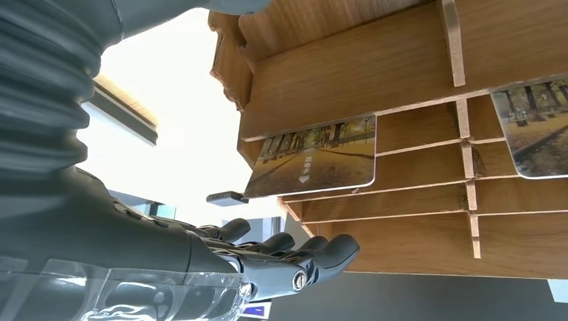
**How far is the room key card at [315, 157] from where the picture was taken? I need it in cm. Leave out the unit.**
12.4

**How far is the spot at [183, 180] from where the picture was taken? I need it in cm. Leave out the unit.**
49.9

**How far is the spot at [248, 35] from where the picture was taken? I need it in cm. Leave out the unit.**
16.5

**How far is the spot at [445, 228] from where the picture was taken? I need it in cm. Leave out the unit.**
20.8

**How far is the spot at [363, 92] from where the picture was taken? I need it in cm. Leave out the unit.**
13.1

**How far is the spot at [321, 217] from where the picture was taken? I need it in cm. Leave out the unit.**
20.0

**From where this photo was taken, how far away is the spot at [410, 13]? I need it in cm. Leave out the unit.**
13.4

